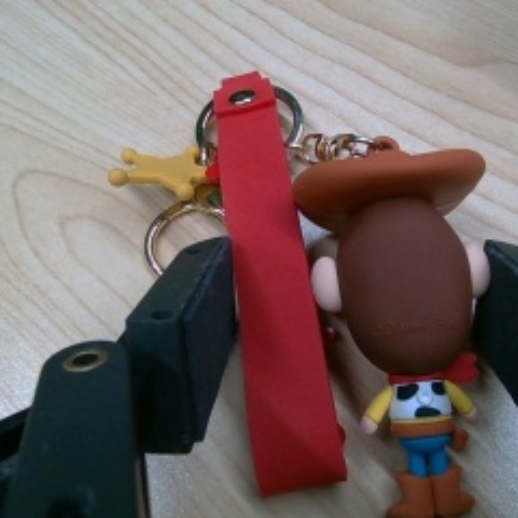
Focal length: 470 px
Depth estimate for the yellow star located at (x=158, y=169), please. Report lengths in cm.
12.0 cm
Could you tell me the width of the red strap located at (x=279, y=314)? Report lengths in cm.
1.4 cm
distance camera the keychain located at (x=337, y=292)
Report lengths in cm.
8.6 cm
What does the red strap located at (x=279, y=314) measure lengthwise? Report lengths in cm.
9.6 cm
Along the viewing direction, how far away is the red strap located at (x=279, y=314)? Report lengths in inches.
3.5 in
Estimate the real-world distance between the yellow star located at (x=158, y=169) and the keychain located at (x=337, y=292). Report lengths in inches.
2.5 in
